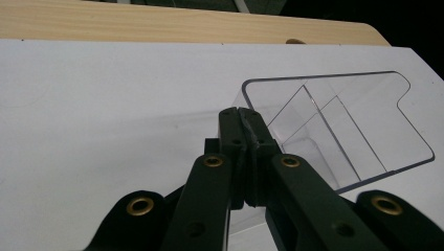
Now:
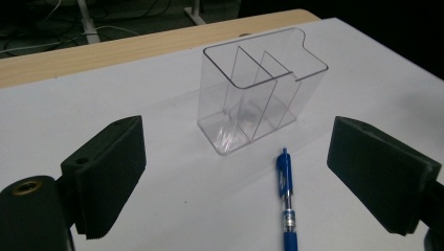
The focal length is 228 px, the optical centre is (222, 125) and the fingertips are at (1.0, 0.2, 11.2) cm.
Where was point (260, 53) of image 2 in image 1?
[327, 97]
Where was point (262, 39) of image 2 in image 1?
[340, 80]
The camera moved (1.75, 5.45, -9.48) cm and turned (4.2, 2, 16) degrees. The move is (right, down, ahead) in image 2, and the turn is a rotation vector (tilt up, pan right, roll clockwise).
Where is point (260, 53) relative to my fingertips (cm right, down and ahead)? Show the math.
Same point in image 1: (327, 97)
Lens distortion: small
Corrected for the turn = (327, 97) rotated by (-4.2, -2, -16) degrees = (307, 88)
Parallax in x = 307 - 260 = 47 px
Pixels from centre = 307 - 222 = 85 px
Depth = (focal length × move right - pixels from centre × move ahead) / parallax = (228 × 1.75 - 85 × (-9.48)) / 47 = (399 - (-805.8)) / 47 = 1204.8 / 47 = 25.6 cm
Right of the camera = (x - centre x) × depth / focal length = (260 - 222) × 25.6 / 228 = 4.3 cm
Down from the camera = (y - centre y) × depth / focal length = (53 - 125) × 25.6 / 228 = -8.1 cm
From the fingertips = (right, down, depth) - fingertips = (4.3, -8.1, 25.6) - (1.0, 0.2, 11.2) = (3.3, -8.3, 14.4) cm
Between the fingers? no
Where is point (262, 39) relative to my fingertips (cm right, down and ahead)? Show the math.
Same point in image 1: (340, 80)
Lens distortion: small
Corrected for the turn = (340, 80) rotated by (-4.2, -2, -16) degrees = (314, 69)
Parallax in x = 314 - 262 = 52 px
Pixels from centre = 314 - 222 = 92 px
Depth = (focal length × move right - pixels from centre × move ahead) / parallax = (228 × 1.75 - 92 × (-9.48)) / 52 = (399 - (-872.16)) / 52 = 1271.16 / 52 = 24.4 cm
Right of the camera = (x - centre x) × depth / focal length = (262 - 222) × 24.4 / 228 = 4.3 cm
Down from the camera = (y - centre y) × depth / focal length = (39 - 125) × 24.4 / 228 = -9.2 cm
From the fingertips = (right, down, depth) - fingertips = (4.3, -9.2, 24.4) - (1.0, 0.2, 11.2) = (3.3, -9.4, 13.2) cm
Between the fingers? no
